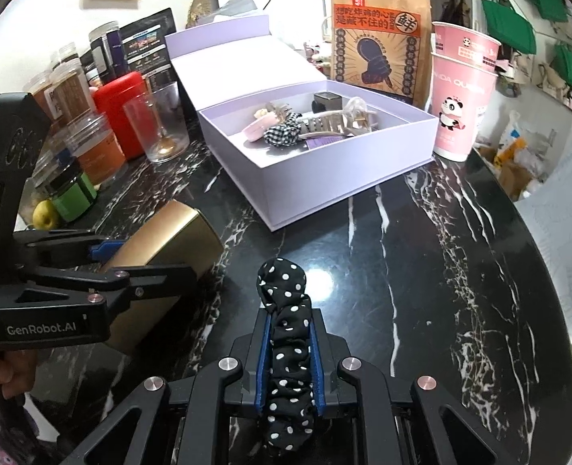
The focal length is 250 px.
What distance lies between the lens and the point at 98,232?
0.24 metres

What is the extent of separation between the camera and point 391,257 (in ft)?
0.56

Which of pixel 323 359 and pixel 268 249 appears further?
pixel 268 249

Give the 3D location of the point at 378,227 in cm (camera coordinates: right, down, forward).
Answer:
(7.6, -0.5, 19.3)

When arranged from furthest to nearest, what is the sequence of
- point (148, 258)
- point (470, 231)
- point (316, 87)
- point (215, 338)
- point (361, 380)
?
point (316, 87)
point (470, 231)
point (215, 338)
point (148, 258)
point (361, 380)

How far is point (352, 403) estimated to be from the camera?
0.06 metres

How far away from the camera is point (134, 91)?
11.96 inches

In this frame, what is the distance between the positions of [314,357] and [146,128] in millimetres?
349

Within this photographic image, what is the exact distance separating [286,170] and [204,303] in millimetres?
110

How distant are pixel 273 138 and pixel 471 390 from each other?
29.7 centimetres

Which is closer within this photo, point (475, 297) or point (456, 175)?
point (475, 297)

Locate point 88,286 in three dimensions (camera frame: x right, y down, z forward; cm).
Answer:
(-8.9, 2.2, 8.3)

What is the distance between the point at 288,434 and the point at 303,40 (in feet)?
2.23

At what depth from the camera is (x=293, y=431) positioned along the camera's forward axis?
77mm

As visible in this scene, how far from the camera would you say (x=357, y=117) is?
0.26 meters

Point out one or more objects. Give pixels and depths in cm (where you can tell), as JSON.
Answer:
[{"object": "snack bag", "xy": [379, 44]}, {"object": "lilac box", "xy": [335, 177], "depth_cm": 20.0}, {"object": "red canister", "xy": [118, 110]}]

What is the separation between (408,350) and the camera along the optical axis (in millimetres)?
122

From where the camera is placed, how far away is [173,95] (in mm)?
281
